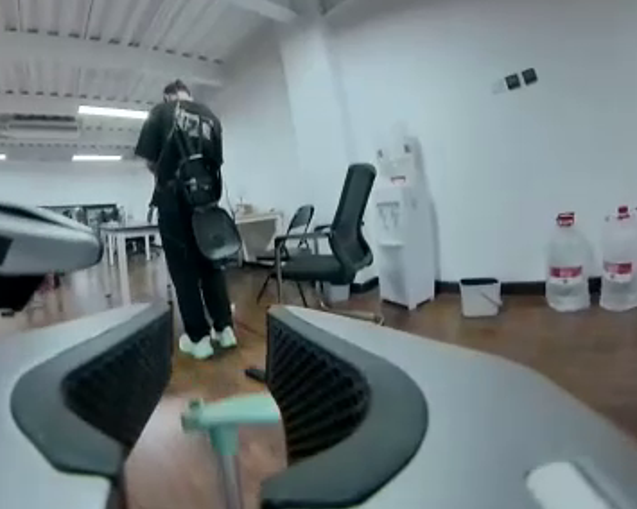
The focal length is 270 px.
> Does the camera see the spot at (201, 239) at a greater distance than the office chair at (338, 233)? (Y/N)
N.
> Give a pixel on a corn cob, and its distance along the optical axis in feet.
Not in view.
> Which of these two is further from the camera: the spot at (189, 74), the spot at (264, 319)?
spot at (189, 74)
